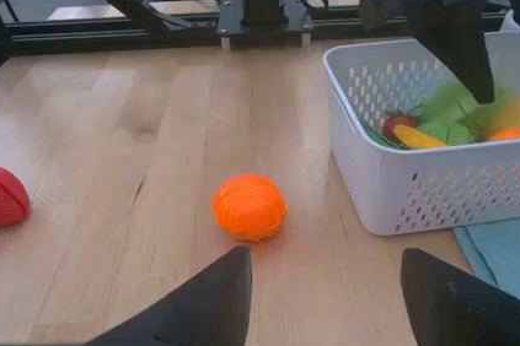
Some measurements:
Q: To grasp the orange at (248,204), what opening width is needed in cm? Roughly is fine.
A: 5cm
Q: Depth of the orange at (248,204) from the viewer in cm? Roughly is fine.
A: 28cm
